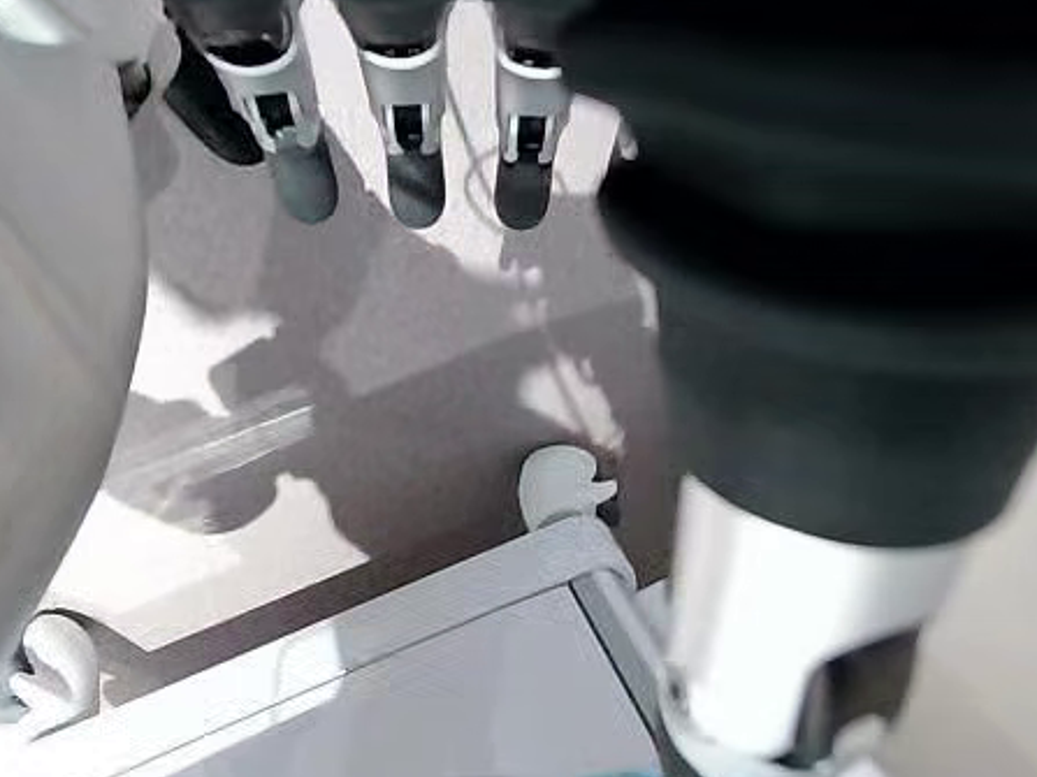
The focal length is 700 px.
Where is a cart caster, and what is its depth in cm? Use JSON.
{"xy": [560, 490], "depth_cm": 75.8}
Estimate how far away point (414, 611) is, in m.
0.673
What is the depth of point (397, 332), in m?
0.715
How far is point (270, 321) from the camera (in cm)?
69.0
